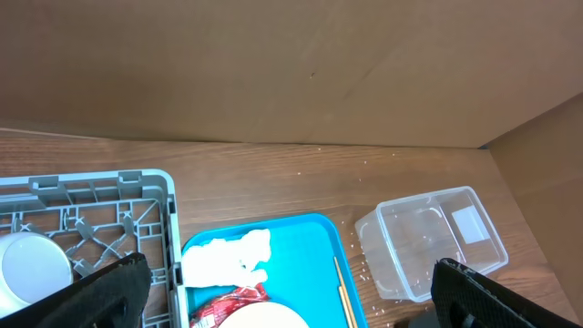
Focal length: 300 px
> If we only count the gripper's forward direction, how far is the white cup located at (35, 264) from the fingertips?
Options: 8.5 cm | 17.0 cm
17.0 cm
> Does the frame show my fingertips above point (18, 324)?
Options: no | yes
yes
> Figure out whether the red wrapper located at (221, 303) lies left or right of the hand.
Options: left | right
left
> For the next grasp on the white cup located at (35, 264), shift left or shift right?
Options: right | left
left
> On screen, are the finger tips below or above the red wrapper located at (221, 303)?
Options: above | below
above
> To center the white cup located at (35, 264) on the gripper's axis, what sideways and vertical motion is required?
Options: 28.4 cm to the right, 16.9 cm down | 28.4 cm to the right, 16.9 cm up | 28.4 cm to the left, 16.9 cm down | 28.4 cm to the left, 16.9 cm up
28.4 cm to the left, 16.9 cm down
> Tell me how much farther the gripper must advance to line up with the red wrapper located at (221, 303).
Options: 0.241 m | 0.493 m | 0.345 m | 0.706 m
0.241 m
